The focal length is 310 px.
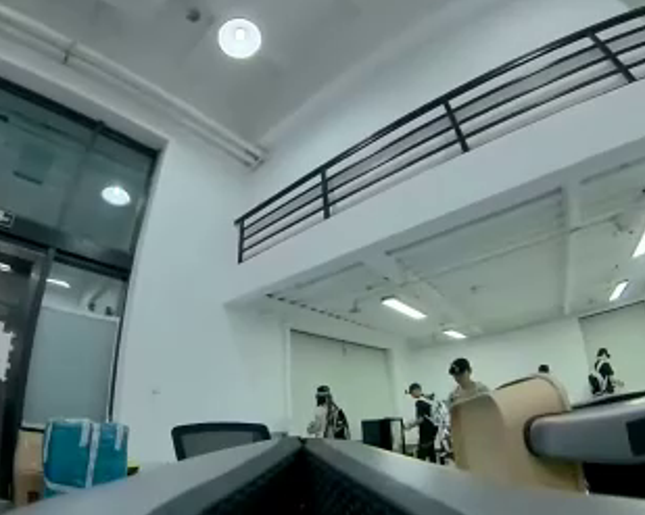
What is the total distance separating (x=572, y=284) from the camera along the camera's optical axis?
4.13m

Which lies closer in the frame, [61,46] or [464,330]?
[61,46]

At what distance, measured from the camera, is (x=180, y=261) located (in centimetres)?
344.6

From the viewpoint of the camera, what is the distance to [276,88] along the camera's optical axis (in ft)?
14.28

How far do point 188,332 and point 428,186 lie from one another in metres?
2.81

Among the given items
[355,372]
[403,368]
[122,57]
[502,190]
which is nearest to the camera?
[502,190]

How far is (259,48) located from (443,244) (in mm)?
3414

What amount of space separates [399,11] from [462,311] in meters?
4.50

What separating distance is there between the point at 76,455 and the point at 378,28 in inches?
205.68

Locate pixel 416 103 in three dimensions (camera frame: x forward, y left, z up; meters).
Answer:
(3.108, -0.978, 1.611)

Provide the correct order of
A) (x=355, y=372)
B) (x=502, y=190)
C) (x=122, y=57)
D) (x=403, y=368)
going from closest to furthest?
(x=502, y=190), (x=122, y=57), (x=355, y=372), (x=403, y=368)

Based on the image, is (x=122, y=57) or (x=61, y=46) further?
(x=122, y=57)

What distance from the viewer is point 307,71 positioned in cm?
417.3

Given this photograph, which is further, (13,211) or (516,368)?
(516,368)

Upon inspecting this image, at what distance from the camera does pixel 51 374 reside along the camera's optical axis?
7.228 feet

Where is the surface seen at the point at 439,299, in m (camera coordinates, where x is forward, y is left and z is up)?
(4.485, -1.721, -0.593)

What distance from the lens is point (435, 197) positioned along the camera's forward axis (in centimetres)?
241.0

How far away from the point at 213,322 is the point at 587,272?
16.944 ft

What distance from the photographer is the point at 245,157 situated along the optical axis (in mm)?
4552

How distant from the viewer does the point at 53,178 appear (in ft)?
9.14

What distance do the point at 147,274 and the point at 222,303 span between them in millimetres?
988

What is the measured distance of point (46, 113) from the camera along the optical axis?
9.395 ft

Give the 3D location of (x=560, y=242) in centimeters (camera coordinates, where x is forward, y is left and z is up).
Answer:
(317.5, -270.5, 21.6)
